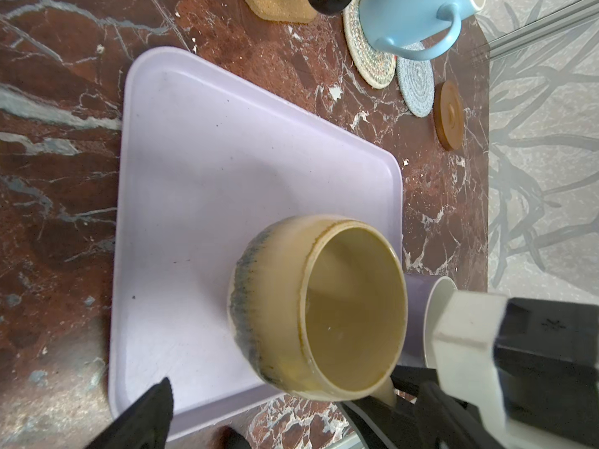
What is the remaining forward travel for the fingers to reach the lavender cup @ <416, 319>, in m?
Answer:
0.114 m
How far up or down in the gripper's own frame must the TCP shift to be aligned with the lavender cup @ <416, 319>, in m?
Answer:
Down 0.069 m
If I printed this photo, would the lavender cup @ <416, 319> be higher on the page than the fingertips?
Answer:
Yes
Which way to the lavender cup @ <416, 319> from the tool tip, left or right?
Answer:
Right
